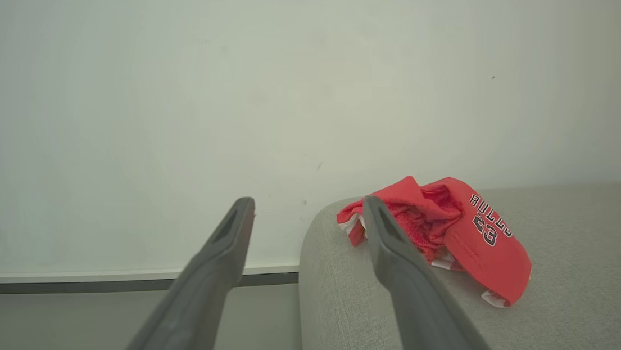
> How far is the grey seat at (576, 288) from where the picture was taken in centimeters? Round it.
26 cm.
> Ranking the surface at (580, 254) and the surface at (468, 17) by distance from the camera, which comes out farther?
The surface at (468, 17).
> Depth reading at the surface at (463, 223) in centimeters? Round it.
28 cm.
> Is the distance from the camera to the surface at (232, 230) smaller than the distance from the camera to the surface at (395, 129)?
Yes.
> i need the depth for the surface at (367, 277)
Give it in centimeters. Round it.
32 cm.
> Compute the norm of the vector from the surface at (181, 141) to the grey seat at (576, 288). Give it in centimeters. Round it.
67 cm.
